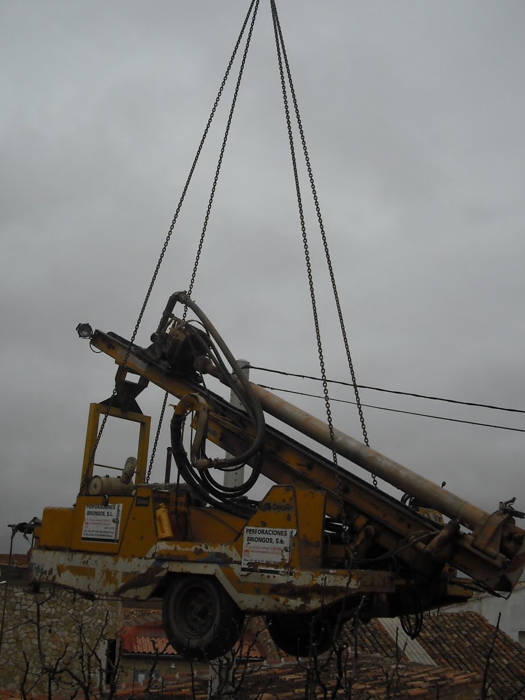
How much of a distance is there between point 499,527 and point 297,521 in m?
1.84

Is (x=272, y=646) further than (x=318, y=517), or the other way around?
(x=272, y=646)

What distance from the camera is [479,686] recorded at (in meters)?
16.9

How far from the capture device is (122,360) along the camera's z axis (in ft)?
31.1

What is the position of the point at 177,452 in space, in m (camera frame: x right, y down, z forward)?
(-0.90, 1.09, 8.46)

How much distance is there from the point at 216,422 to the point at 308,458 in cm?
115

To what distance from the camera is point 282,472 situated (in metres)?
8.49

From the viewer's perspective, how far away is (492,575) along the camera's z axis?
714cm

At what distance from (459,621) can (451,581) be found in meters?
22.0

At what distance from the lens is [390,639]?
23032mm

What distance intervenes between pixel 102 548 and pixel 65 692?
13.1m

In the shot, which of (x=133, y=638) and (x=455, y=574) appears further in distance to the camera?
(x=133, y=638)

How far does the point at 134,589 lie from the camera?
7927 mm

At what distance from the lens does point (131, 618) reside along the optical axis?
80.4 feet

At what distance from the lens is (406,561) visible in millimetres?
7611

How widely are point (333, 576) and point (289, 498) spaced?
866mm

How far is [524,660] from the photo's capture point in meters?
26.5

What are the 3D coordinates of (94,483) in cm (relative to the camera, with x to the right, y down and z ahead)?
(-184, 147, 878)

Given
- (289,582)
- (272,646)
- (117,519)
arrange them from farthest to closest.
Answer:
(272,646)
(117,519)
(289,582)

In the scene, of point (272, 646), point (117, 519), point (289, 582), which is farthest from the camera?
point (272, 646)

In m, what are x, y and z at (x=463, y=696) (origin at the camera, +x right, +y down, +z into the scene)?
(4.06, 6.99, 15.88)

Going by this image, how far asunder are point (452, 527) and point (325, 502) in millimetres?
1232

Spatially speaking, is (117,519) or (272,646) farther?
(272,646)
